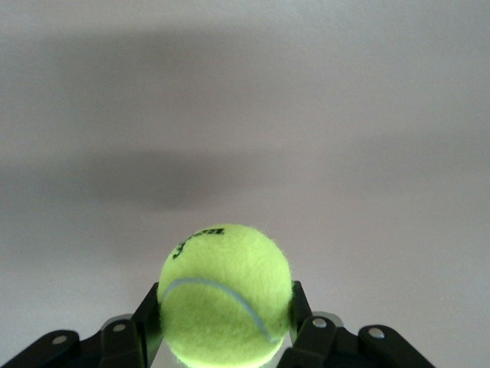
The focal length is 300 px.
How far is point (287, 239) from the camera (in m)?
0.354
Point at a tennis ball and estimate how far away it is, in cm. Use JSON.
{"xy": [225, 291], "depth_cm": 12.3}
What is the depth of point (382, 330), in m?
0.103
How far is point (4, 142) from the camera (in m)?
0.281
